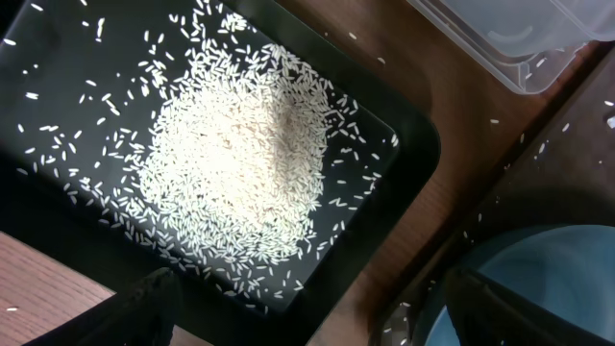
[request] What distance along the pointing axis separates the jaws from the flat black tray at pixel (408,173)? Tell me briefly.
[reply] Approximately 0.120 m.
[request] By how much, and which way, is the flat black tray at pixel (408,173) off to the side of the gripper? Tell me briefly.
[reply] Around 0.067 m right.
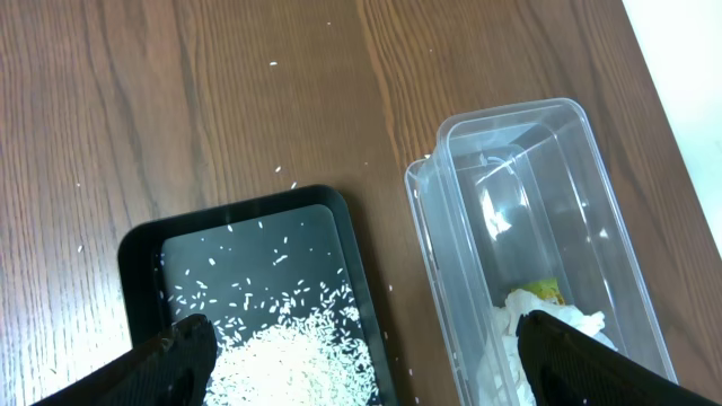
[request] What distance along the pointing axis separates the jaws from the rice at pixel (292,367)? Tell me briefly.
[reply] Approximately 0.155 m.
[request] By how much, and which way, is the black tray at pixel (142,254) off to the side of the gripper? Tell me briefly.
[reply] Around 0.187 m left.
